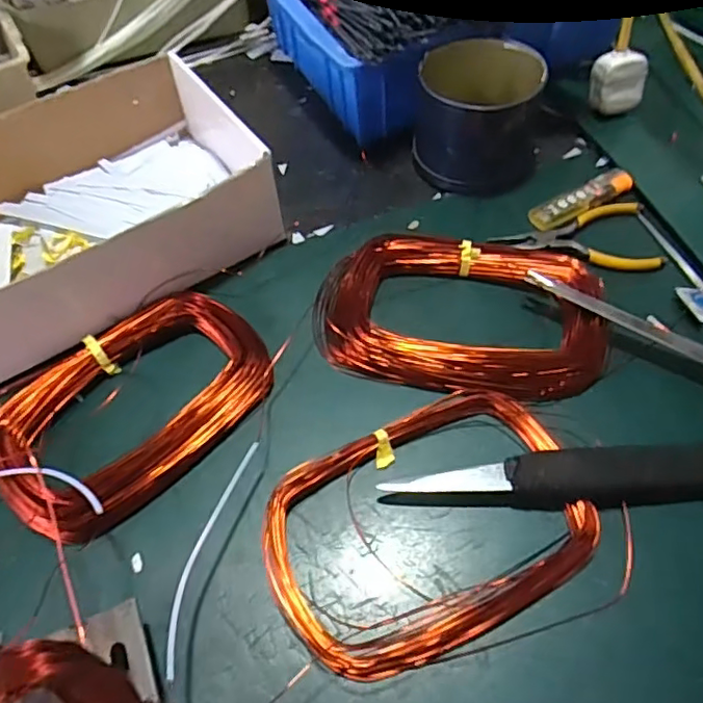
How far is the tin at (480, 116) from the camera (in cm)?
49.1
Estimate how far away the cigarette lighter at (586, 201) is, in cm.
47.0
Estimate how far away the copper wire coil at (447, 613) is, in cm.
34.0
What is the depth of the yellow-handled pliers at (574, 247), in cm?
45.5
